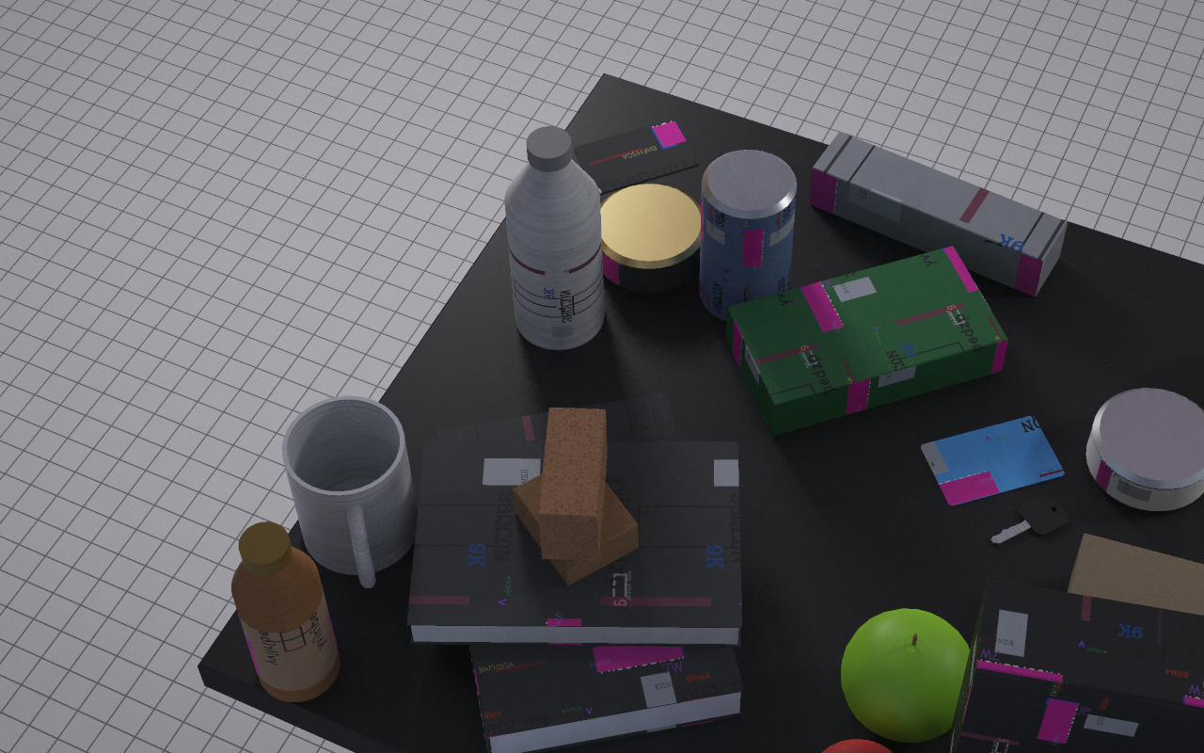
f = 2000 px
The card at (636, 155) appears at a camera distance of 1.6 metres.
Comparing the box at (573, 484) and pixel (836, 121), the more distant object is pixel (836, 121).
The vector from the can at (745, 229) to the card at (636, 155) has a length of 0.2 metres.
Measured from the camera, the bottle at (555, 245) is 1.4 metres away.
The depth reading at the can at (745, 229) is 1.4 metres.
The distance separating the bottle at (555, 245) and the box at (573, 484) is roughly 0.2 metres.
